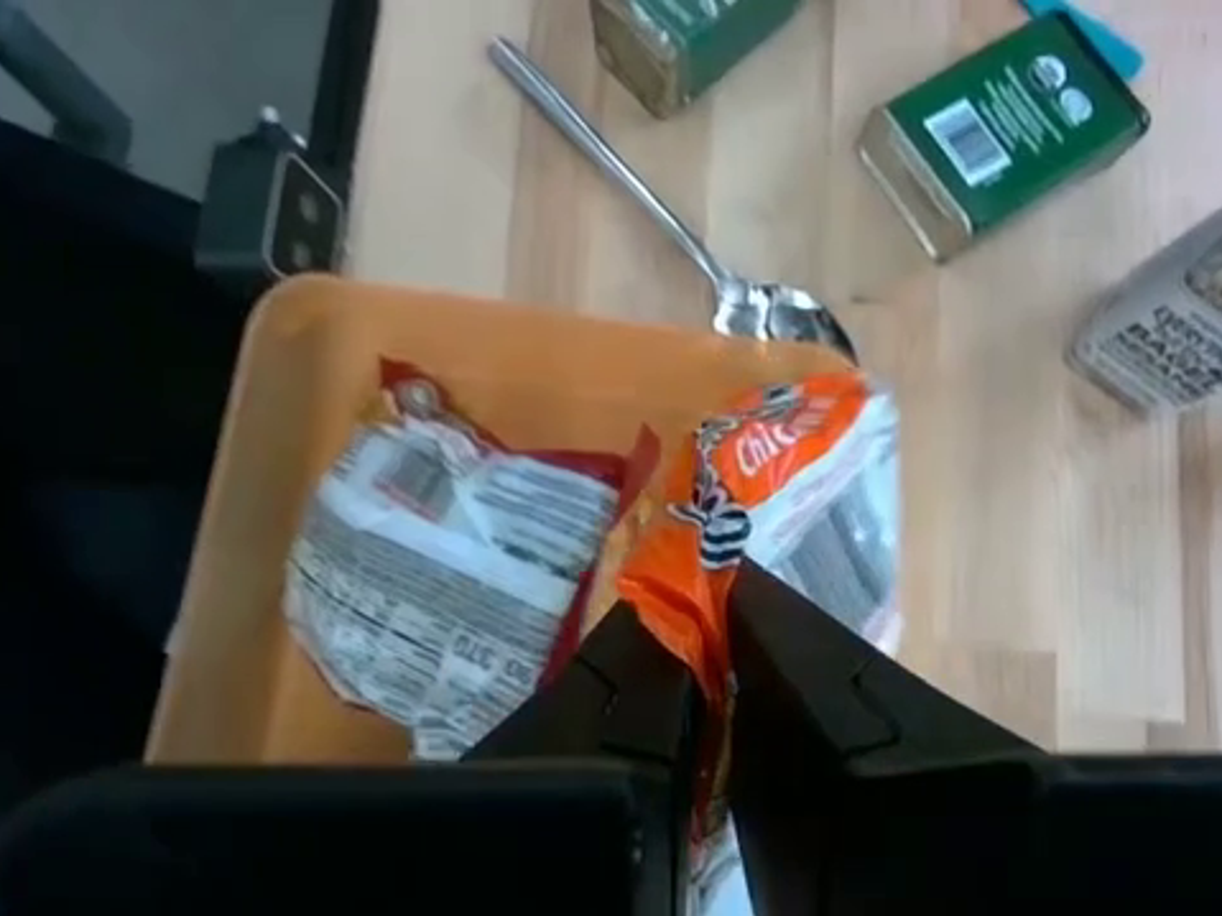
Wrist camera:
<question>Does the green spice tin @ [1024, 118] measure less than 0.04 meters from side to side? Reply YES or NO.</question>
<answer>NO.</answer>
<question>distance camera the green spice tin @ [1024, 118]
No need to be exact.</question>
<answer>Approx. 29 centimeters.</answer>
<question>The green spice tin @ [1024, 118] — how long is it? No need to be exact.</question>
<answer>Approx. 9 centimeters.</answer>
